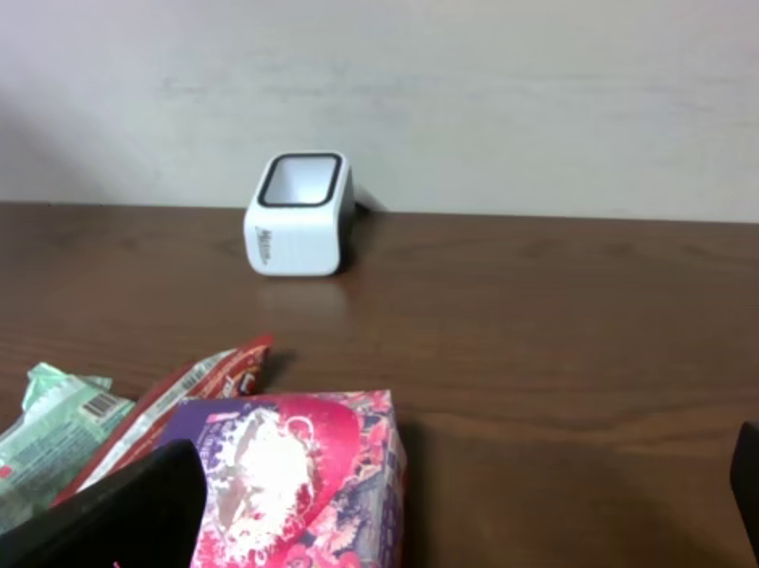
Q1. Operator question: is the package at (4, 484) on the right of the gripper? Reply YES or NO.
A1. NO.

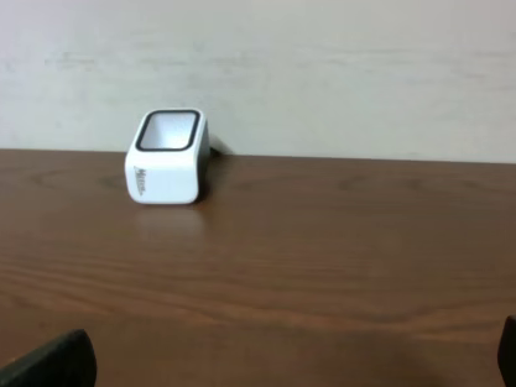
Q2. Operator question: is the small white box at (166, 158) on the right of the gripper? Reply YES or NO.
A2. NO.

